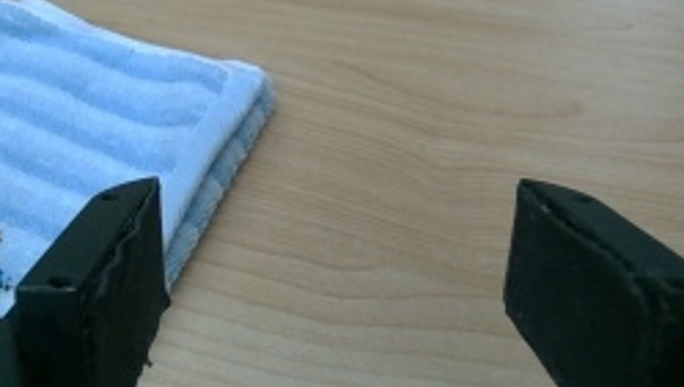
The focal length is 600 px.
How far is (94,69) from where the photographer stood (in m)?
0.216

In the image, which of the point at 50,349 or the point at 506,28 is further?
the point at 506,28

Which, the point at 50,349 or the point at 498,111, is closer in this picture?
the point at 50,349

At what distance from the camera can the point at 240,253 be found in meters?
0.188

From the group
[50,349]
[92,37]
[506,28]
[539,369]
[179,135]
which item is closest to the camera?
[50,349]

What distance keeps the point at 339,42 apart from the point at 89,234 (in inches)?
7.79

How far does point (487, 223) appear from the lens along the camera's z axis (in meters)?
0.203

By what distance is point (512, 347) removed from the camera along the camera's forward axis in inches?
6.91

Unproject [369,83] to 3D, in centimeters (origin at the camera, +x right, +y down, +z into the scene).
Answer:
(1.0, -4.4, 24.3)

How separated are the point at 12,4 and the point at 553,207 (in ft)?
0.739

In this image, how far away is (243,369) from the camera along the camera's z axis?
6.49 inches

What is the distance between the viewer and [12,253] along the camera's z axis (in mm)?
167

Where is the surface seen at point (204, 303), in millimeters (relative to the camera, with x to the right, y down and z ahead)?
(-41, 33, 177)

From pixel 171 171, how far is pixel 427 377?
0.321 ft

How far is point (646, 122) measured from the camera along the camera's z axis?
0.781 feet

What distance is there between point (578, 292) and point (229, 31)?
0.212 m

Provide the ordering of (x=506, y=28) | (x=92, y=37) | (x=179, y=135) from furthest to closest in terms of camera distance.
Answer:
(x=506, y=28), (x=92, y=37), (x=179, y=135)

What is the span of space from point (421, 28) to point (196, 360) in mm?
175

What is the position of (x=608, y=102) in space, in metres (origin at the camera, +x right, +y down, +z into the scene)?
(0.103, -0.036, 0.244)

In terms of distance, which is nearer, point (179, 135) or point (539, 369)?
point (539, 369)

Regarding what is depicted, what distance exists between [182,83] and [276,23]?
0.241ft

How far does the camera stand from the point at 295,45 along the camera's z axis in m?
0.255

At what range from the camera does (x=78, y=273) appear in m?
0.067
